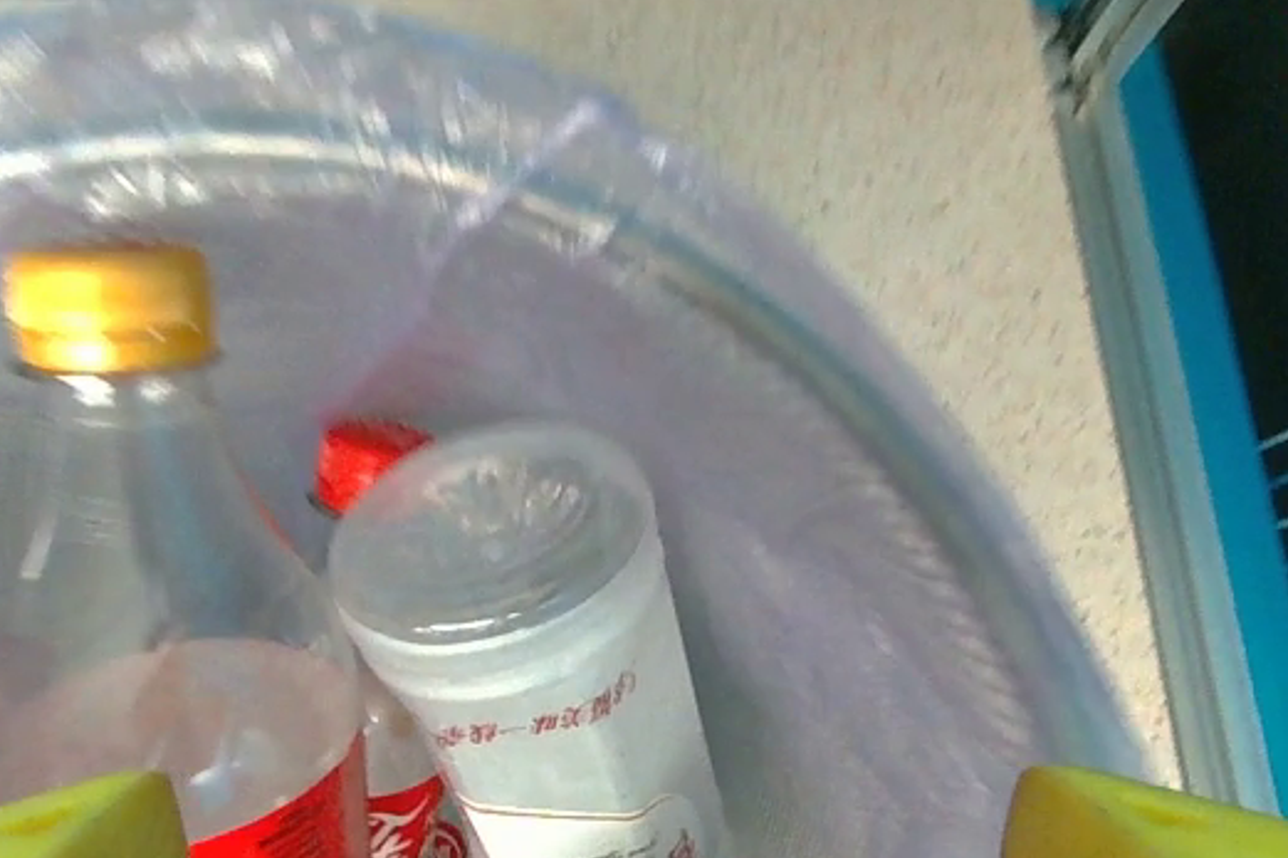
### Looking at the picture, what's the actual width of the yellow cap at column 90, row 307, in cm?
2.0 centimeters

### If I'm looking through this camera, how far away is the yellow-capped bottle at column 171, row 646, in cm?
16.4 centimeters

